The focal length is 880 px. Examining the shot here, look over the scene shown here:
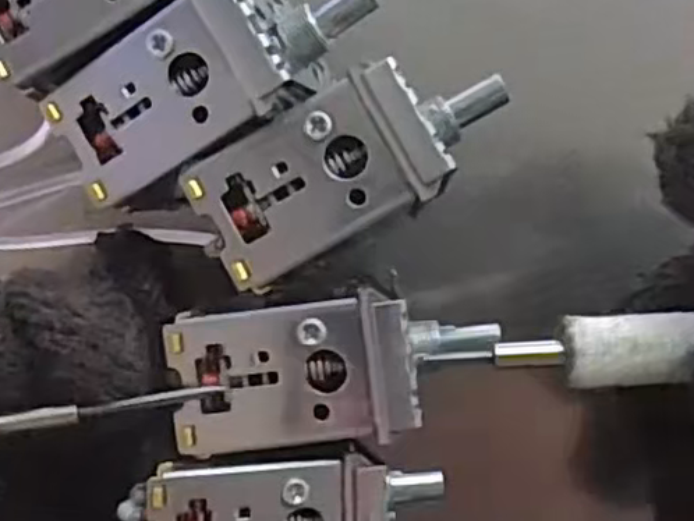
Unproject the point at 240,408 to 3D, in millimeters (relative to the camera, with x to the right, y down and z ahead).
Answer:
(-17, 23, 139)

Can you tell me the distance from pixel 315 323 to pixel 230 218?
0.021 metres

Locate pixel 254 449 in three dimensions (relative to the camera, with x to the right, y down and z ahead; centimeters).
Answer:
(-1.5, 3.0, 14.0)

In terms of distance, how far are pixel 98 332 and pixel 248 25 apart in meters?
0.050

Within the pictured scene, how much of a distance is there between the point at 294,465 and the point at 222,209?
4.2 centimetres

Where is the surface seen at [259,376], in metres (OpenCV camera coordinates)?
(-0.014, 0.018, 0.139)

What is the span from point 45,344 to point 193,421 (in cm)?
2.7

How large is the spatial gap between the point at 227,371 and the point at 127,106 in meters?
0.045

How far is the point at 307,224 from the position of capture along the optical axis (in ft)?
0.445

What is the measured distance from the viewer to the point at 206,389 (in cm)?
13.8

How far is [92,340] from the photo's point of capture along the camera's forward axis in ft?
0.419

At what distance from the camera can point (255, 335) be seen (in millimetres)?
137

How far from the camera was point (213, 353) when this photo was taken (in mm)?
138

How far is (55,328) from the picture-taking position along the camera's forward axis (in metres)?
0.125

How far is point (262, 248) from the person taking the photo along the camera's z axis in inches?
5.36

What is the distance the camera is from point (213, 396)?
0.138 meters

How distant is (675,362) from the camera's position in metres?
0.136
